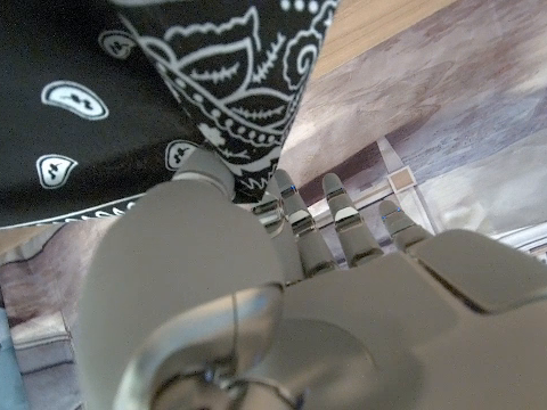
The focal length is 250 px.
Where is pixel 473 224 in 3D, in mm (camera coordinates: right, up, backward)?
(236, -22, -289)

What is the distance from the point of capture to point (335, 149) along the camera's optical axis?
366 mm

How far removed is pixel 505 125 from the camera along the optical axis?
28.7cm

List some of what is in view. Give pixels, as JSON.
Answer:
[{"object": "bandana", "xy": [62, 104]}]

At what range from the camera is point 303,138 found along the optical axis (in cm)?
38.9

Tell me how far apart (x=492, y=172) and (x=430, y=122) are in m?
0.09

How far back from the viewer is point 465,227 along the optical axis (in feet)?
0.96

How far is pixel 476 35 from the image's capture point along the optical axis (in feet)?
1.03

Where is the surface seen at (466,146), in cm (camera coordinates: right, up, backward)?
(23.3, 6.5, -29.9)

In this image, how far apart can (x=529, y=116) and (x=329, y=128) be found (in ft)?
0.75

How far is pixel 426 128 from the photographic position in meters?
0.32

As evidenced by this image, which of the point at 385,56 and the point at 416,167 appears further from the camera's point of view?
the point at 385,56

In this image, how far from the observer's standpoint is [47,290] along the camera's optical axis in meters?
0.65

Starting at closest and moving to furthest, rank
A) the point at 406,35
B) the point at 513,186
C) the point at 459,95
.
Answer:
the point at 513,186 < the point at 459,95 < the point at 406,35

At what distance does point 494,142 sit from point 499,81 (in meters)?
0.07

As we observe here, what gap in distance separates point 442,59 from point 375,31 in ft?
0.31

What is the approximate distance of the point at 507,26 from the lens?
0.30 meters

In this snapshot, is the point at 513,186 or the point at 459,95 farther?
the point at 459,95
